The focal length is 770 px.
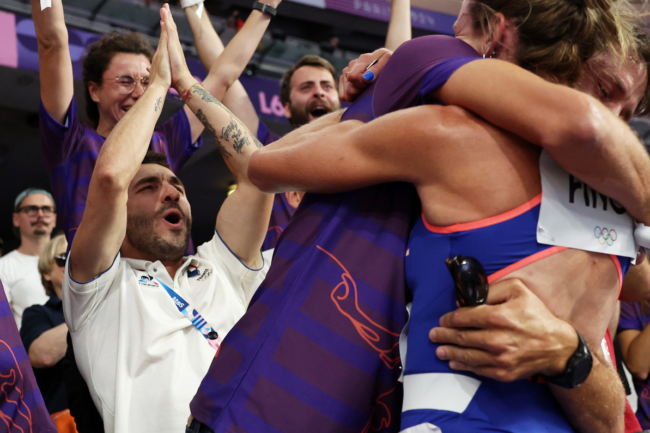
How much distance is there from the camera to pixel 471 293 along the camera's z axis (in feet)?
3.48

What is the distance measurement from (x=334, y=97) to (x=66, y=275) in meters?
1.31

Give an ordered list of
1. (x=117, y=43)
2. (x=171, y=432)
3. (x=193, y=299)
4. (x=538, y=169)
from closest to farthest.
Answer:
(x=538, y=169) → (x=171, y=432) → (x=193, y=299) → (x=117, y=43)

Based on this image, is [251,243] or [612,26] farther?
[251,243]

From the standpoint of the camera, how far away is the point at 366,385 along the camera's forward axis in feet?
4.13

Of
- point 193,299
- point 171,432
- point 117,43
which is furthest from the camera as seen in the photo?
point 117,43

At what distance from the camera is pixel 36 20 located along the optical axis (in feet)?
7.38

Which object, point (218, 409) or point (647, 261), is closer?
point (218, 409)

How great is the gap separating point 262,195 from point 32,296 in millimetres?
2596

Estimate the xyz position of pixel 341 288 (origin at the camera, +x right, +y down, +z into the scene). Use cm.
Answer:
(3, 12, 127)

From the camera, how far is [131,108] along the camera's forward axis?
207 cm

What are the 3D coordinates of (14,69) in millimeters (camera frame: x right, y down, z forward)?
(-3417, -1633, 8681)

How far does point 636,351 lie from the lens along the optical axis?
297cm

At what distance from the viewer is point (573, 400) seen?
1144 millimetres

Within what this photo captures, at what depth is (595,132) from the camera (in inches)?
41.5

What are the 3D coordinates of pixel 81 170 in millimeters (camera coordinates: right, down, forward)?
(-779, -148, 2517)

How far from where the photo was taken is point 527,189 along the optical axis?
3.75ft

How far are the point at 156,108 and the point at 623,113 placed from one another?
1.14 metres

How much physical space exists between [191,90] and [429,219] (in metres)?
0.98

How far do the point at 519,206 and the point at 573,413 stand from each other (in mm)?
333

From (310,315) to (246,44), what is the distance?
157cm

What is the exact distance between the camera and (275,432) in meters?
1.22

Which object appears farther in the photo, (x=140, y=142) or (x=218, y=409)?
(x=140, y=142)
